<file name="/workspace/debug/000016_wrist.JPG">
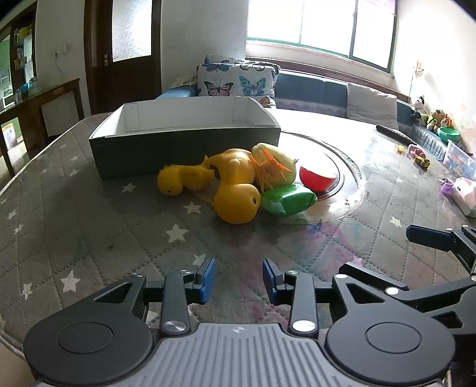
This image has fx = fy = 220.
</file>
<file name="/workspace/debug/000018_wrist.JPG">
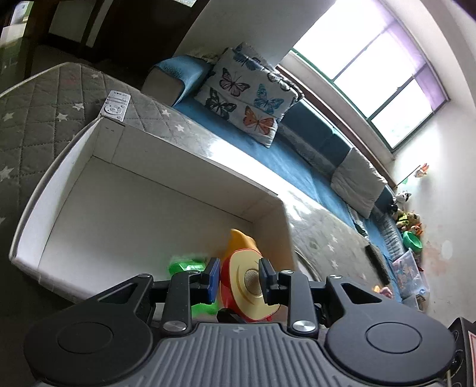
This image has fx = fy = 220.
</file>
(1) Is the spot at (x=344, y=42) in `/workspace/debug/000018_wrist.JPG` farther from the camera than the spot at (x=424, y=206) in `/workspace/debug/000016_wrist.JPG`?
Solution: Yes
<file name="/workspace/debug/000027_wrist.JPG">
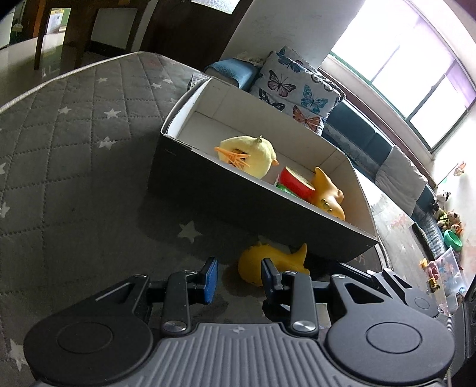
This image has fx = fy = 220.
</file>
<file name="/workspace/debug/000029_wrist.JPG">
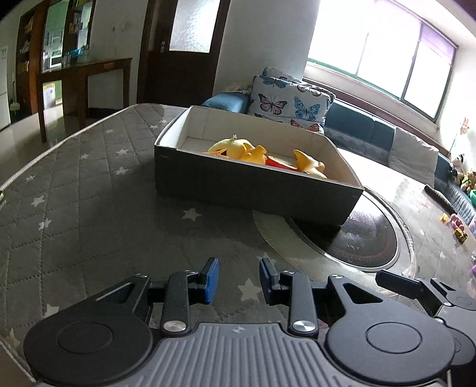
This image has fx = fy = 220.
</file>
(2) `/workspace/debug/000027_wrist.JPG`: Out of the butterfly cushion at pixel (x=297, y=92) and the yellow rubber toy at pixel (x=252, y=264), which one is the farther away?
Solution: butterfly cushion
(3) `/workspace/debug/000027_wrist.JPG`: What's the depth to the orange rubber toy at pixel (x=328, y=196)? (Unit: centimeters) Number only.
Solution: 28.5
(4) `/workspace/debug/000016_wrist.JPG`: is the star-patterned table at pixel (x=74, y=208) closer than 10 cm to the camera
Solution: No
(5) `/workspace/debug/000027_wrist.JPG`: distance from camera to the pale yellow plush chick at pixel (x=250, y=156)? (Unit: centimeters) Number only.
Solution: 24.2
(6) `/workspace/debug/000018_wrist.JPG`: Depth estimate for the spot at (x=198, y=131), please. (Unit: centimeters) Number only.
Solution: 44.5
